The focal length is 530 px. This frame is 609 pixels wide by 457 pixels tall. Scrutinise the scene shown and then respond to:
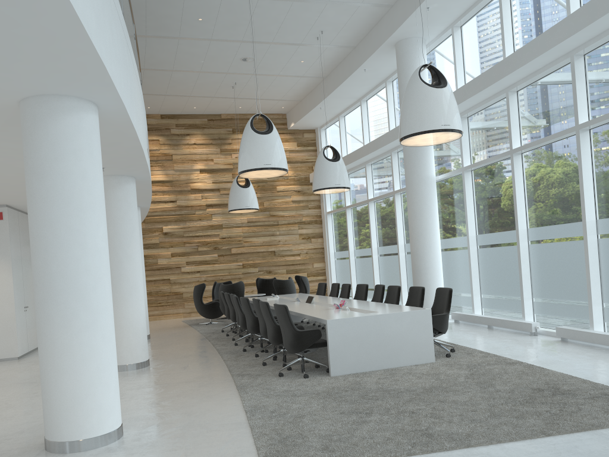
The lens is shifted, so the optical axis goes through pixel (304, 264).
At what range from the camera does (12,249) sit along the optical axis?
10.6 meters

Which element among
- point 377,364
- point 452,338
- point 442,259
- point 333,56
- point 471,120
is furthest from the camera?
point 333,56

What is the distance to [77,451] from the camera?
456cm

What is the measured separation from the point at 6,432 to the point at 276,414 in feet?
9.01

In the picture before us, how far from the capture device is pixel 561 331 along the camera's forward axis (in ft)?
26.4

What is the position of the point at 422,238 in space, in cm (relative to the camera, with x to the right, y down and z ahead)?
(254, -56, 1135)

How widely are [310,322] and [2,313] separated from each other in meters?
6.67

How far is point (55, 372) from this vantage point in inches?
180

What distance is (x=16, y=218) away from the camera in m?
11.0

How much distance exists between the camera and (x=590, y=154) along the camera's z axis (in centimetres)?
771

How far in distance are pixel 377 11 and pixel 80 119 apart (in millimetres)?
8453

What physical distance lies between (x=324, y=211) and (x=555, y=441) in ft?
48.3

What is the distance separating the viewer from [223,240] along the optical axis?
57.9 feet

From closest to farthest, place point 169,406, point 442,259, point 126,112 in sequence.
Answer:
1. point 126,112
2. point 169,406
3. point 442,259

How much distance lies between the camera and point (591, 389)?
17.2 feet

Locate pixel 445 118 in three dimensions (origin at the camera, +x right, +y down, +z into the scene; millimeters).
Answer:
(1878, -1952, 7011)

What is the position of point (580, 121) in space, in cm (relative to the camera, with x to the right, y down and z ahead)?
(402, -209, 768)

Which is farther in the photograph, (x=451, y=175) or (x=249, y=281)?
(x=249, y=281)

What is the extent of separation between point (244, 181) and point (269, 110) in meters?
2.51

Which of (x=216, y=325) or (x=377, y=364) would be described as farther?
(x=216, y=325)

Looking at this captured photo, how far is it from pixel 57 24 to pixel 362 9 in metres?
9.08

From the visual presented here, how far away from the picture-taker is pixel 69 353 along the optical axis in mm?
4562

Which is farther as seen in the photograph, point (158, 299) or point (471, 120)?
point (158, 299)
